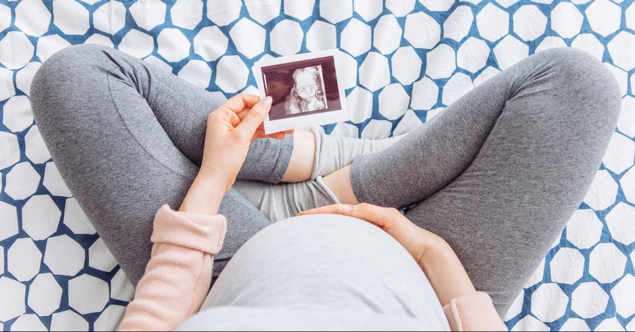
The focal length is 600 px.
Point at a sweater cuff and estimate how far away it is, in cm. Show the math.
Position in the image: (189, 230)
Edge pixels: (154, 224), (224, 235)
Size in the image = sqrt((224 - 154)^2 + (235 - 224)^2) = 71 px
Real size ≈ 8.8 cm
Distance from the camera = focal length * real size / size in the image = 600 * 8.8 / 71 = 74.4 cm
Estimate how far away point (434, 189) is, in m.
0.863
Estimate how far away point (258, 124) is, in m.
0.825
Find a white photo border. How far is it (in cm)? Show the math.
Position in the image: (308, 117)
Edge pixels: (253, 70), (349, 117)
Size in the image = sqrt((349 - 253)^2 + (117 - 70)^2) = 107 px
Real size ≈ 15.1 cm
Distance from the camera = focal length * real size / size in the image = 600 * 15.1 / 107 = 84.7 cm
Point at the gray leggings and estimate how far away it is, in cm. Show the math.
Position in the image: (436, 166)
Edge pixels: (48, 145), (595, 170)
Size in the image = sqrt((595 - 48)^2 + (170 - 145)^2) = 548 px
Real size ≈ 71.7 cm
Distance from the camera = focal length * real size / size in the image = 600 * 71.7 / 548 = 78.5 cm
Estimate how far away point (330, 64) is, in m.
0.852
